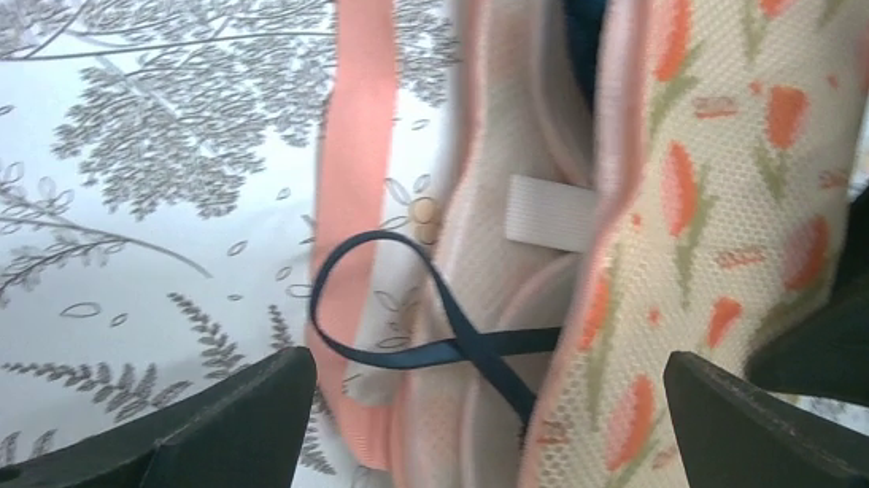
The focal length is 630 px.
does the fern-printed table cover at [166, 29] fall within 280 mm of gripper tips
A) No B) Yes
B
